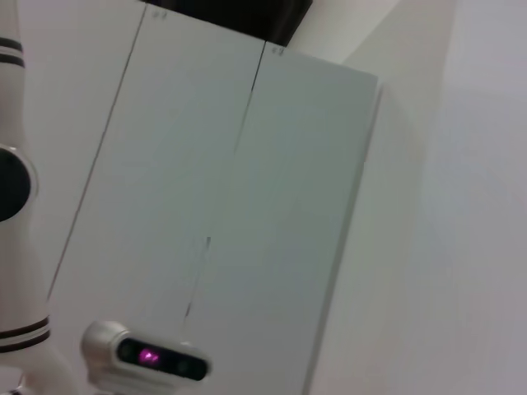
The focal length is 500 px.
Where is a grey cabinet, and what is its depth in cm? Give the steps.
Position in the image: (247, 206)
Opposite edges: (89, 185), (336, 263)
Apparent size = √((336 − 89)² + (263 − 185)²) = 259 px
Real size ≈ 71.0 cm
Depth = focal length × real size ÷ apparent size = 500 × 71.0 ÷ 259 = 137.1 cm
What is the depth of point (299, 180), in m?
1.402
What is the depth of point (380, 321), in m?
1.045
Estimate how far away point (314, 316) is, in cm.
136.7
